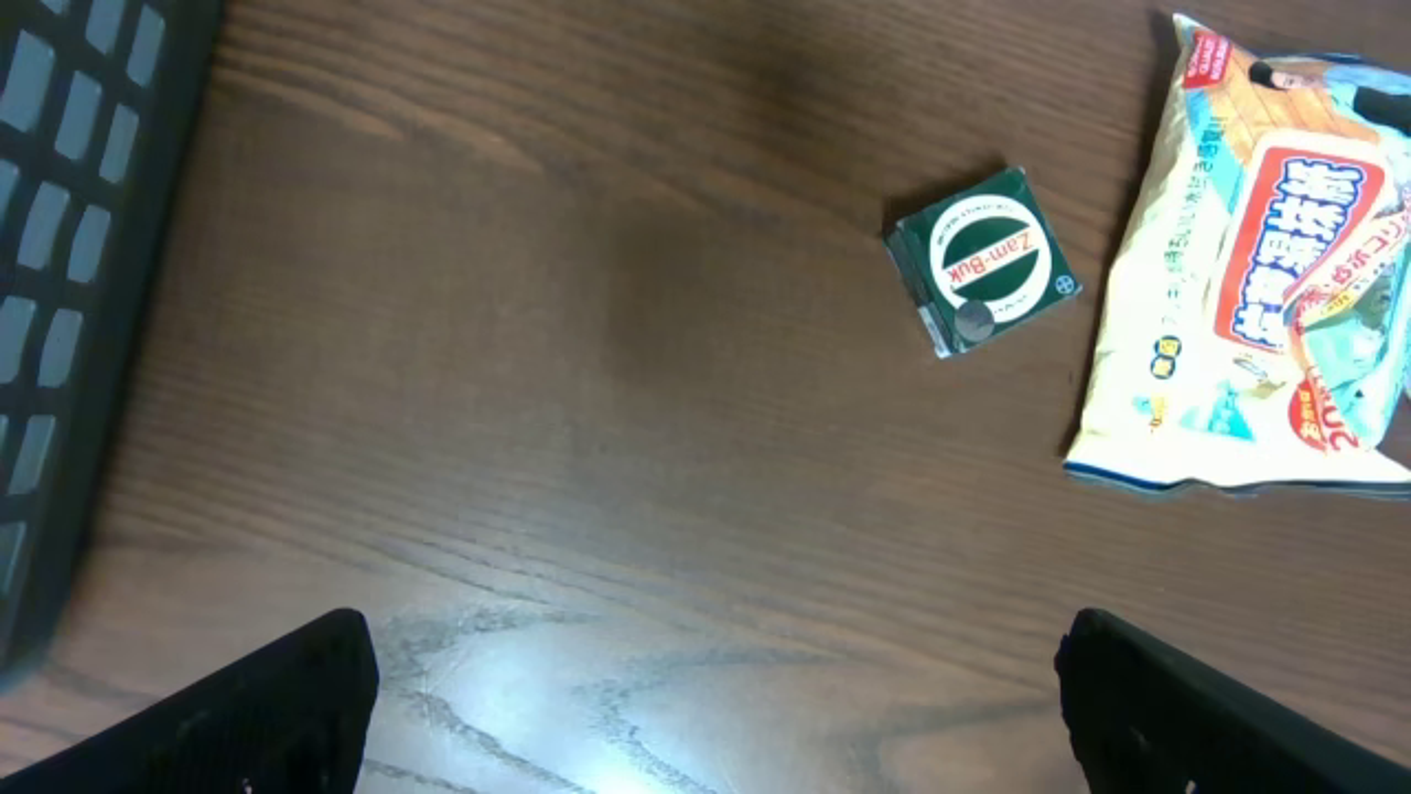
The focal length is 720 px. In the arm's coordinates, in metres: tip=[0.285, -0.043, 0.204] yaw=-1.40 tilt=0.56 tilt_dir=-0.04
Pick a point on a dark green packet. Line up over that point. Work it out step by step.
Dark green packet: at (977, 254)
Spot straight below the gripper: (642, 523)
Error right in the picture ≈ 0.137 m
Error up in the picture ≈ 0.114 m
Picture right, in the arm's axes = (cos(yaw), sin(yaw)) = (cos(-1.40), sin(-1.40)) = (0.170, -0.985)
Picture up, in the arm's axes = (-sin(yaw), cos(yaw)) = (0.985, 0.170)
Move = error right · picture right + error up · picture up = 0.137 · (0.170, -0.985) + 0.114 · (0.985, 0.170) = (0.136, -0.116) m
Target = tip + move = (0.285, -0.043) + (0.136, -0.116) = (0.421, -0.159) m
Length of the move = √(0.136² + (-0.116)²) = 0.179 m
Lined up before the move (within 0.02 m)? 0.179 ≥ 0.02, so no
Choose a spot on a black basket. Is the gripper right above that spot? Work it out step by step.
Black basket: at (104, 58)
Spot straight below the gripper: (642, 523)
Error right in the picture ≈ -0.179 m
Error up in the picture ≈ 0.153 m
Picture right, in the arm's axes = (cos(yaw), sin(yaw)) = (cos(-1.40), sin(-1.40)) = (0.170, -0.985)
Picture up, in the arm's axes = (-sin(yaw), cos(yaw)) = (0.985, 0.170)
Move = error right · picture right + error up · picture up = -0.179 · (0.170, -0.985) + 0.153 · (0.985, 0.170) = (0.120, 0.202) m
Target = tip + move = (0.285, -0.043) + (0.120, 0.202) = (0.405, 0.159) m
Length of the move = √(0.120² + 0.202²) = 0.235 m
Lined up (within 0.02 m)? 0.235 ≥ 0.02, so no
